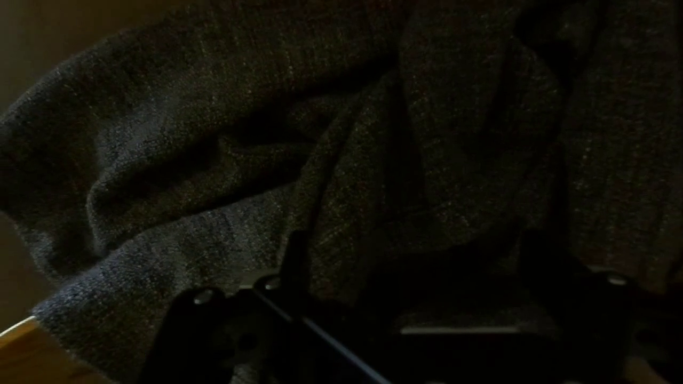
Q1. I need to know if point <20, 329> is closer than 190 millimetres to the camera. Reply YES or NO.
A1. NO

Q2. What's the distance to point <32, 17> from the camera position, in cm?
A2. Depth: 33.2 centimetres.

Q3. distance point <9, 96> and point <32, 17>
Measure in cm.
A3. Somewhere around 7.0 centimetres.

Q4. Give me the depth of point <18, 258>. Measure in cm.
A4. That's 35.2 centimetres.

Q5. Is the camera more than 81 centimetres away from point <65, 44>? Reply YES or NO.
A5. NO

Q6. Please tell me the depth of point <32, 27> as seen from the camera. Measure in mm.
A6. It's 333 millimetres away.

